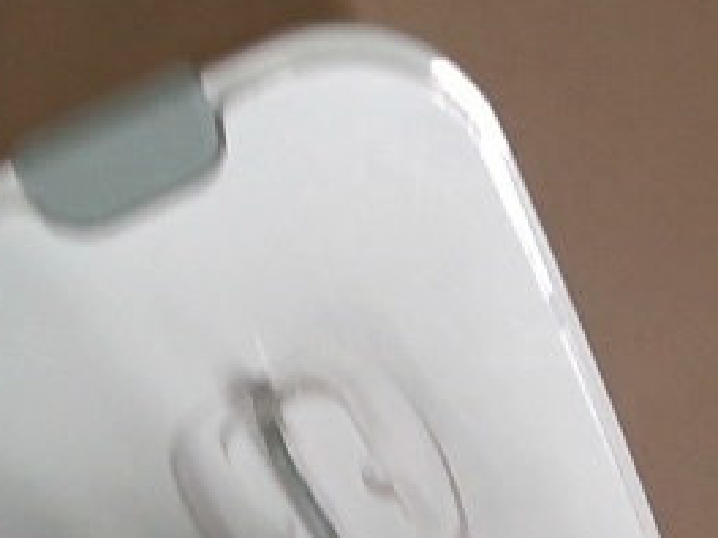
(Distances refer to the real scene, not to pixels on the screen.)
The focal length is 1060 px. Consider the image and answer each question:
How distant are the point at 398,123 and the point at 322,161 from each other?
0.095 feet

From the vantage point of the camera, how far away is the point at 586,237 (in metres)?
0.56

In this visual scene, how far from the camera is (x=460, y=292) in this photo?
39.3cm

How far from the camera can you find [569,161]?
0.55 metres

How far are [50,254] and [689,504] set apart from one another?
0.45 meters

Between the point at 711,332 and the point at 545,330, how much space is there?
0.24 metres

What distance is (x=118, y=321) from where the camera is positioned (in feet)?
1.23

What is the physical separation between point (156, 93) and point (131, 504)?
15.4cm

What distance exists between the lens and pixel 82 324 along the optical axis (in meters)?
0.37

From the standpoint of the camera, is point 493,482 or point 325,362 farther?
point 493,482

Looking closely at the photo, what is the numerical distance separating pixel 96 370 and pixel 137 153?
0.263 feet

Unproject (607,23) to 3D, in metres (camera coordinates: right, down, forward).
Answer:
(0.125, -0.123, 0.525)

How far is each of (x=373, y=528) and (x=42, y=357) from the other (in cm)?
14.4

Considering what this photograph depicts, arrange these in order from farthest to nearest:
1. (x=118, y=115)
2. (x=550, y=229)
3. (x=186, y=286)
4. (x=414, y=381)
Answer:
(x=550, y=229), (x=414, y=381), (x=186, y=286), (x=118, y=115)

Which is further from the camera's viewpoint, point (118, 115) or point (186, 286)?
point (186, 286)

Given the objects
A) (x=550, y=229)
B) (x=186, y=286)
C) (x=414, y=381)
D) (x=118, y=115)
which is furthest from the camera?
(x=550, y=229)

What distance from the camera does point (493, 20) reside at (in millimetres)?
516

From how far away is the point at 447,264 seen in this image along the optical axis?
388 mm

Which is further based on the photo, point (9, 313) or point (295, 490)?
point (295, 490)

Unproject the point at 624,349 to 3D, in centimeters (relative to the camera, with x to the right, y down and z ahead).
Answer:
(15.3, 4.6, 59.4)

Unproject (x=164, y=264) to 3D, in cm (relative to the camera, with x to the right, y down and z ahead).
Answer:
(-6.5, -0.1, 37.0)

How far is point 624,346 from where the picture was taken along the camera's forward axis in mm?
593

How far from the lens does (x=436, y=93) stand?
36.5cm
